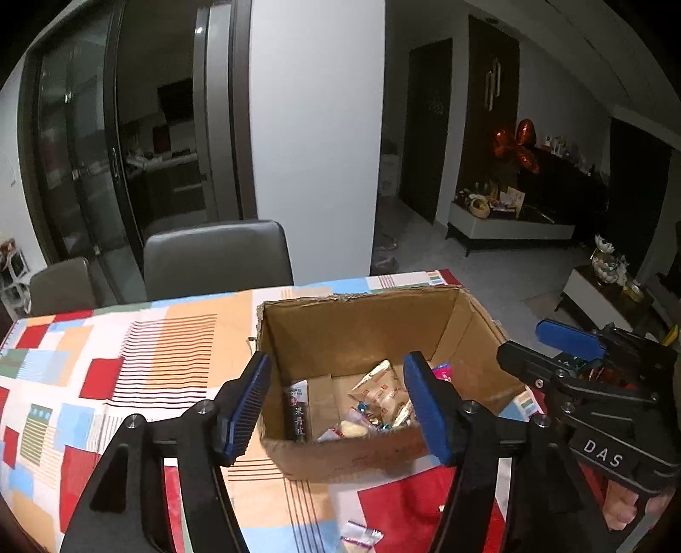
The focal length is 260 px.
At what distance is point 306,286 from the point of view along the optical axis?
0.534 m

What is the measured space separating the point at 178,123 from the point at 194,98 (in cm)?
229.7

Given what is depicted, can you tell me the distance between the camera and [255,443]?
27.5 cm

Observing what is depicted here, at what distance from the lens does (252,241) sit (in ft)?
1.809

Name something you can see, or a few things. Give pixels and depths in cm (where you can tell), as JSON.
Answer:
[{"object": "patterned tablecloth", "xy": [128, 362], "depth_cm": 34.8}, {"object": "small wrapped candy", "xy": [362, 538]}, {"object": "open cardboard box", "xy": [366, 328], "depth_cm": 30.0}]

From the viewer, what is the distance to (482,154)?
6.278ft

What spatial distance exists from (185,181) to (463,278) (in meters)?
3.115

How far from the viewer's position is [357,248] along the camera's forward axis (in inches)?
56.49

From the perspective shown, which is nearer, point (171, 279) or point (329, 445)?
point (329, 445)

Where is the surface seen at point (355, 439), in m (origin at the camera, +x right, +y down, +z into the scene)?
(0.012, 0.100, 0.154)

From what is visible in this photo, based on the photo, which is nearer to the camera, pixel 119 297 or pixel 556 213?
pixel 119 297

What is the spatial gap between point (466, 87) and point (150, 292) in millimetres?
2605

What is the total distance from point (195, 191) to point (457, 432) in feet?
11.036

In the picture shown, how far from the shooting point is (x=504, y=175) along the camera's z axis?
2.027 meters

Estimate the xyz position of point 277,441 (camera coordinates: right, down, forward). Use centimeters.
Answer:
(-3.9, 10.0, 14.8)

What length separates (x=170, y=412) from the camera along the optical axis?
291 millimetres

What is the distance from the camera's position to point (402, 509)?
8.24 inches

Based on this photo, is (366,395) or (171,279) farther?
(171,279)
